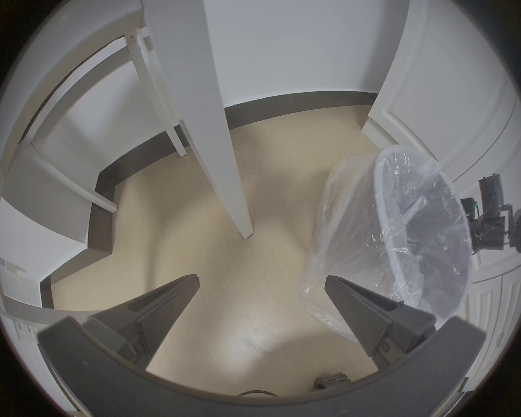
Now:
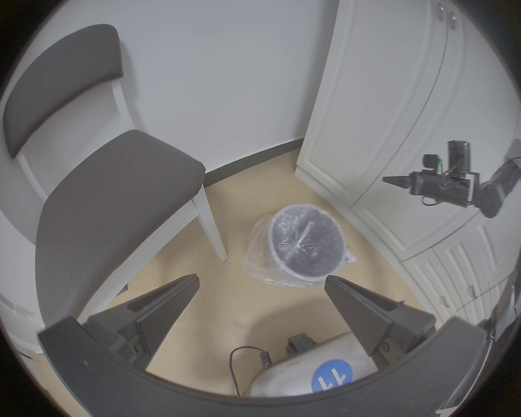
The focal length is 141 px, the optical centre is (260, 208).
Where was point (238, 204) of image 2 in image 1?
[281, 152]
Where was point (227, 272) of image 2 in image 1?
[248, 257]
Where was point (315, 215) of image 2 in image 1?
[431, 183]
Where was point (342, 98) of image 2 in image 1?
out of view
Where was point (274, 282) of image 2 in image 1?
hidden
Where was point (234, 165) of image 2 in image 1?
[280, 102]
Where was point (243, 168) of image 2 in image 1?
[292, 111]
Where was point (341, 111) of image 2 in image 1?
out of view
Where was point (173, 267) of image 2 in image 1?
[168, 233]
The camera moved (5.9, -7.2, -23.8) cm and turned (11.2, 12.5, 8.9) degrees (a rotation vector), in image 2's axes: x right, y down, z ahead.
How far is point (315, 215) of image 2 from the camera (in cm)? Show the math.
Same point in image 1: (431, 183)
Lens distortion: too large to triangulate
Estimated depth ≈ 43.6 cm
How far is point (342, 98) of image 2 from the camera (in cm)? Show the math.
Same point in image 1: out of view, so can't triangulate
Estimated depth ≈ 41.5 cm
